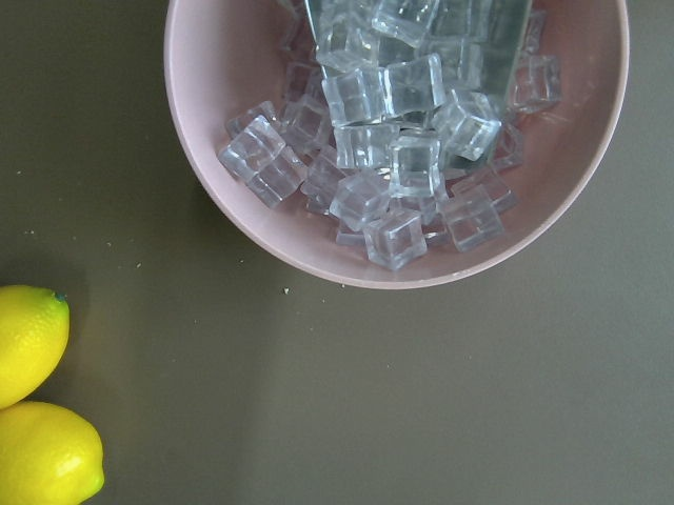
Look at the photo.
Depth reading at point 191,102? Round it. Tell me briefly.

Looks like 23cm.

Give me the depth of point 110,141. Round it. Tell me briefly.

31cm or so.

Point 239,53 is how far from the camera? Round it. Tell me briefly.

Approximately 26cm.

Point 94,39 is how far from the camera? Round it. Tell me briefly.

31cm or so.

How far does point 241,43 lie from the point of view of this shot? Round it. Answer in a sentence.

Point 241,43 sits about 26cm away.

